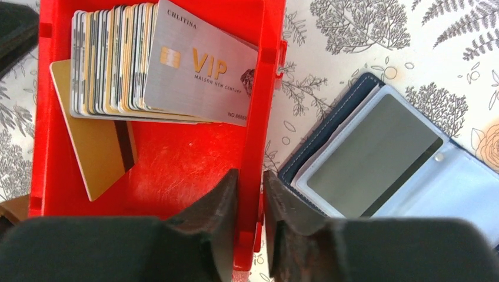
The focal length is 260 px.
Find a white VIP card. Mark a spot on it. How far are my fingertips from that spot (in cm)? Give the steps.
Where the fingertips would meet: pixel (250, 175), depth: about 14.9 cm
White VIP card: pixel (203, 61), depth: about 14.4 cm
Forward = object depth - fingertip depth = 14.4 - 14.9 = -0.5 cm
Right of the fingertips: about -2.7 cm
Down from the fingertips: about -6.5 cm
Total distance = sqrt(forward^2 + right^2 + down^2) = sqrt((-0.5)^2 + (-2.7)^2 + (-6.5)^2) = 7.1 cm
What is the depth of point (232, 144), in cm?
19.8
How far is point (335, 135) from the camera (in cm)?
19.0
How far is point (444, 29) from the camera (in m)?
0.178
